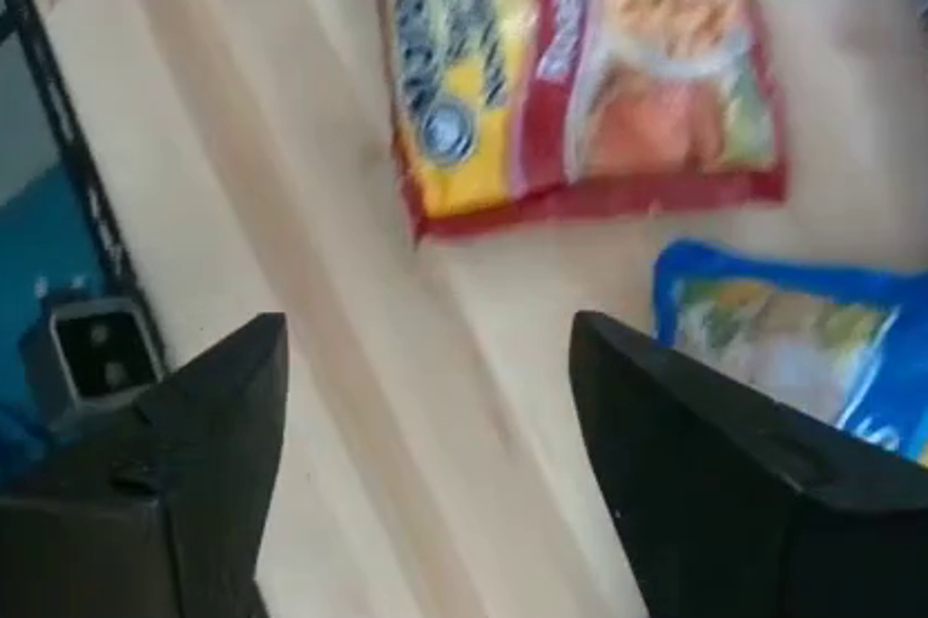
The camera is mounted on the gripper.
Q: Suppose the red packet at (583, 32) is dragged straight away from the blue packet at (875, 378). Which way does it move in the camera's view, right or left?
A: left
Q: Cutting a strip off one side of this photo to lose the blue packet at (875, 378) but keep the red packet at (583, 32), which side should I cut, left or right?
A: right
Q: If the items were listed from top to bottom as they appear in the image, would the blue packet at (875, 378) come after the red packet at (583, 32)?
A: yes
Q: Viewing this photo on a small screen that starts at the top and scrolls down, which of the blue packet at (875, 378) or the red packet at (583, 32) comes into view last?
A: the blue packet
